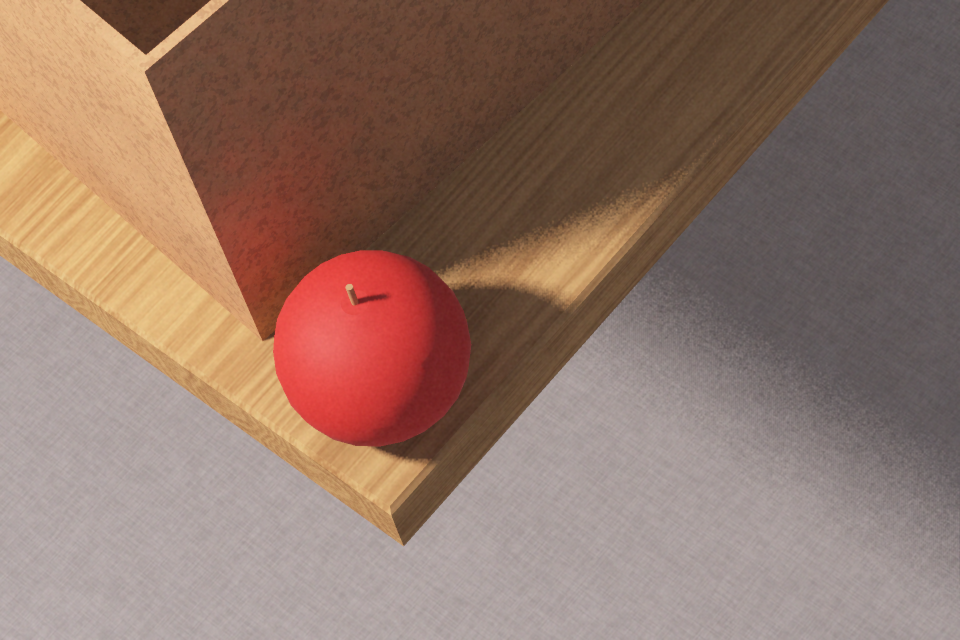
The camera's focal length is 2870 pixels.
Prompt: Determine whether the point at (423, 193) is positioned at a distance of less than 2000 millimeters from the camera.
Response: yes

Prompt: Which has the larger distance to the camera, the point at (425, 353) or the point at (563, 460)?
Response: the point at (563, 460)

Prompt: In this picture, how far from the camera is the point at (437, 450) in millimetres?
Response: 1004 millimeters

